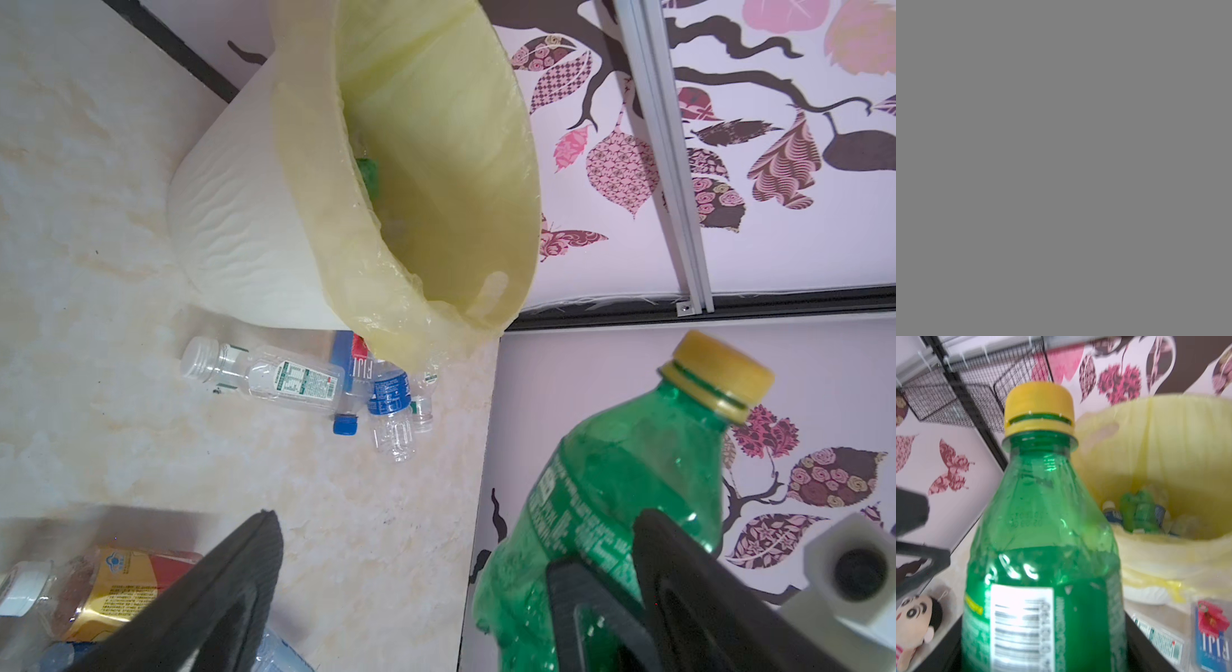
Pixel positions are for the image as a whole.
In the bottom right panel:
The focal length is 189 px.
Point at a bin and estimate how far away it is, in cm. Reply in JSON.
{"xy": [1218, 452], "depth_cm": 29.7}
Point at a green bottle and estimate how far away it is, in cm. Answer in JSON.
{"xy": [1137, 510], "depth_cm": 35.8}
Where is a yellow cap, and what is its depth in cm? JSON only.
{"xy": [1039, 404], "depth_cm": 7.8}
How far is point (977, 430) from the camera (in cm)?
69.8
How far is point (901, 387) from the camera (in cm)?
46.7
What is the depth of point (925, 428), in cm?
56.2
